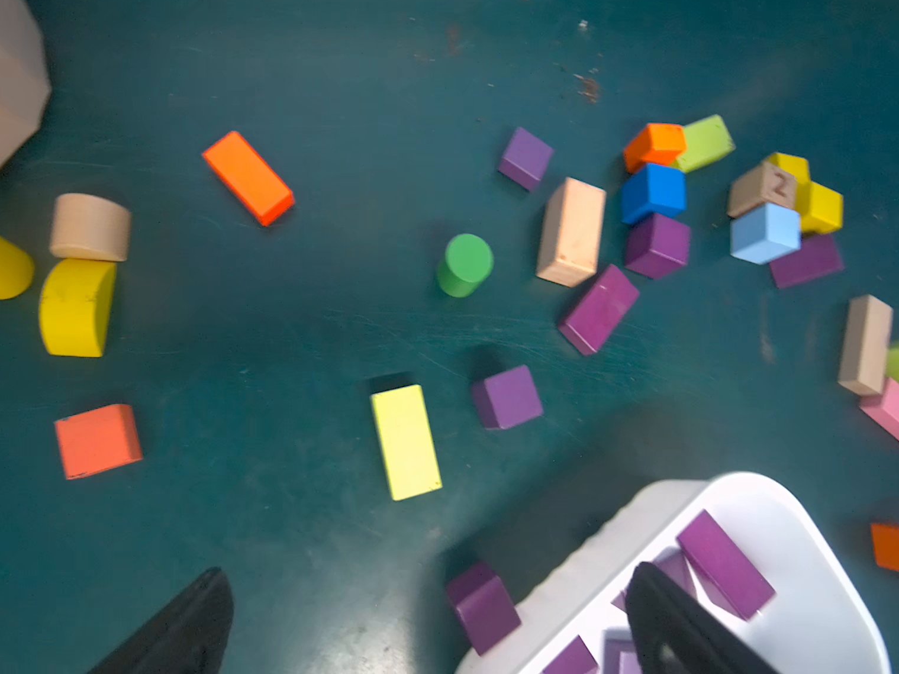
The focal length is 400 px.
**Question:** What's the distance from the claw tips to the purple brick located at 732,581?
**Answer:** Approximately 271 mm.

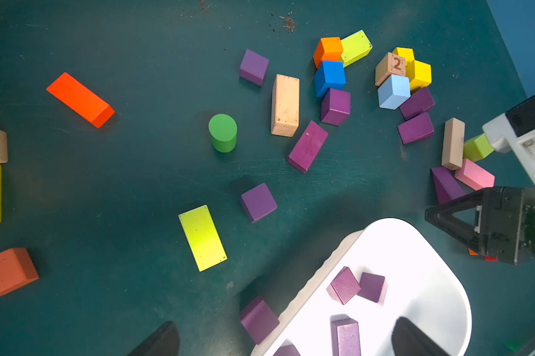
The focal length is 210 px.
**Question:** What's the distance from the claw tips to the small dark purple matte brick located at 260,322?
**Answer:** Approximately 134 mm.

